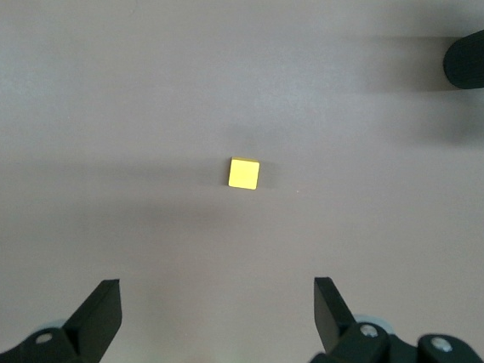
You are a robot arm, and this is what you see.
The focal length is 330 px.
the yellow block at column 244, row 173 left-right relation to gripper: Right
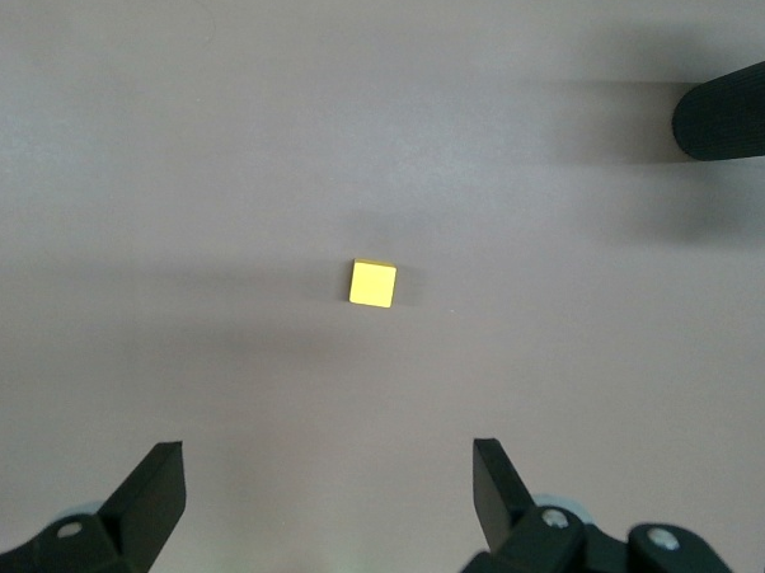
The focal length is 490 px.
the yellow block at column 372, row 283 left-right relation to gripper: Right
